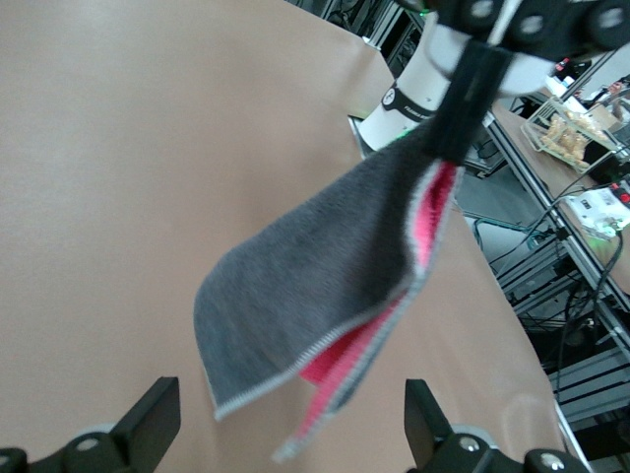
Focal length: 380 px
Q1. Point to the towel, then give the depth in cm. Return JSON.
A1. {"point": [335, 276], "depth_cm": 18.2}

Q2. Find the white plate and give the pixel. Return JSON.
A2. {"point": null}

